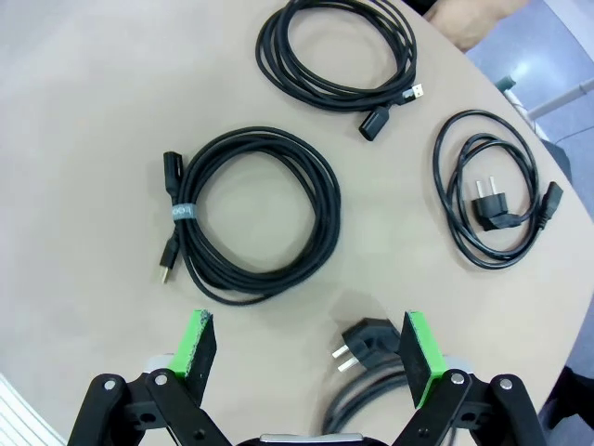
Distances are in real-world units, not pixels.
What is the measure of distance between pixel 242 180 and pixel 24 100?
0.25 meters

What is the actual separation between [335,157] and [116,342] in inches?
9.61

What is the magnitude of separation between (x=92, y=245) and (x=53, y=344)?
0.323ft

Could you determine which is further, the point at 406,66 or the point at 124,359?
the point at 406,66

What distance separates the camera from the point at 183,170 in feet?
0.85

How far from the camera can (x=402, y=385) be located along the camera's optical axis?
0.865 feet

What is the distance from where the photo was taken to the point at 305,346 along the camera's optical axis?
0.27 meters

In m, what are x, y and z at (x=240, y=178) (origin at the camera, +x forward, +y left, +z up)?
(0.269, 0.048, 0.041)

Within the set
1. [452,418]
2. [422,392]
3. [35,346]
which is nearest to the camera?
[452,418]

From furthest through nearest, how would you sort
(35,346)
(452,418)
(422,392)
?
(35,346) → (422,392) → (452,418)

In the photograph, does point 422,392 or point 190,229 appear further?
point 190,229

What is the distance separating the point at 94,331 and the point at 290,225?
0.19 metres

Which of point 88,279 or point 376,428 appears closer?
point 88,279

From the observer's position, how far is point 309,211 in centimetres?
27.7

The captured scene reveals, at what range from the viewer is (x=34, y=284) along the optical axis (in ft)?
0.74

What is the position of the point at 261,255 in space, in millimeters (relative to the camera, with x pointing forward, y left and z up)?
(266, 30, -20)

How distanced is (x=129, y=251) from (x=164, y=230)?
0.04m

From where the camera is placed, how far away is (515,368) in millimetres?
305

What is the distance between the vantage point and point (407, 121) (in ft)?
1.00

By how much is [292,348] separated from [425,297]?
0.13 meters

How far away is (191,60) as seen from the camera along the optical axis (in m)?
0.27

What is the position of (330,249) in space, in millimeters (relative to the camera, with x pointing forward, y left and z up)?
(261, -25, -16)

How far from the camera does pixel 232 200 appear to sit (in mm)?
266
